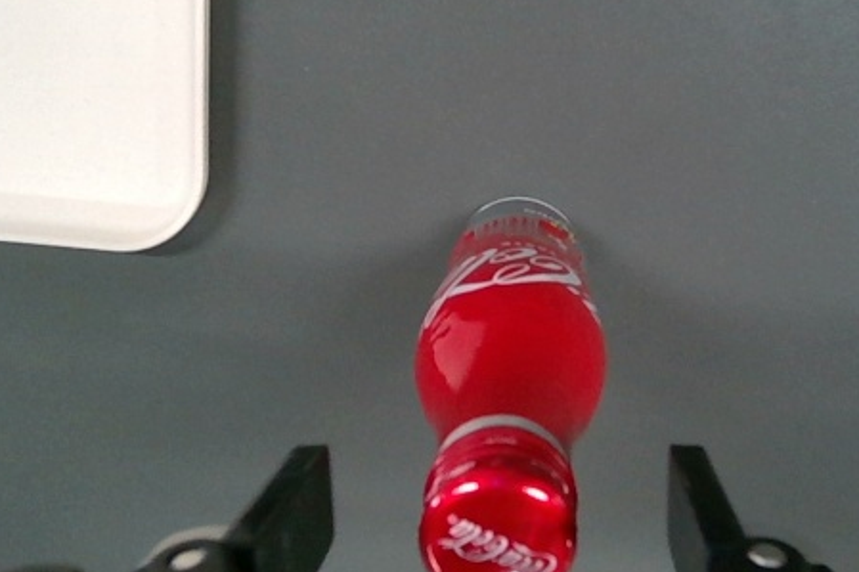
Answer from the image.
Right now, the bottle at (x=506, y=368) is 2 centimeters from the gripper tips.
